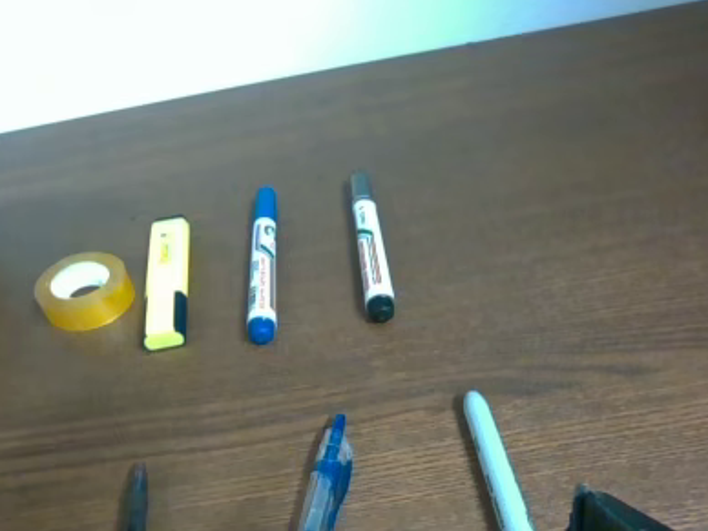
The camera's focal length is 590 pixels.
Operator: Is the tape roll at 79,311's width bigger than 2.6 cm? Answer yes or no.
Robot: Yes.
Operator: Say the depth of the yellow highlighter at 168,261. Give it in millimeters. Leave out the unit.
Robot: 368
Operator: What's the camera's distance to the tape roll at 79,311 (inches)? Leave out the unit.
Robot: 14
